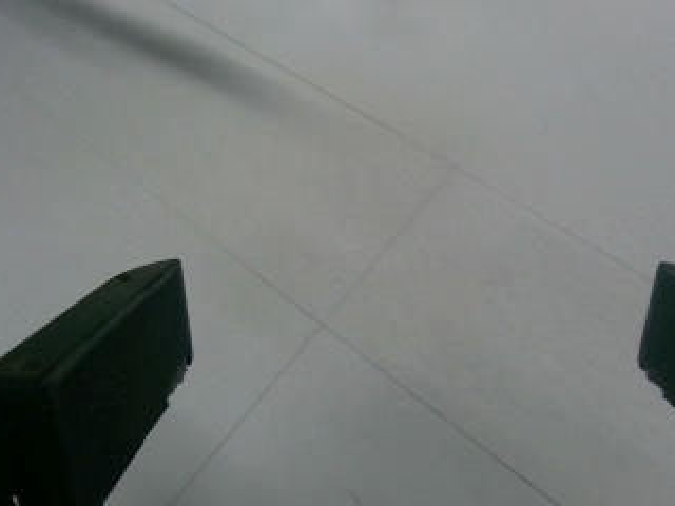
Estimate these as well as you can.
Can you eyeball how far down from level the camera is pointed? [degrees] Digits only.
64
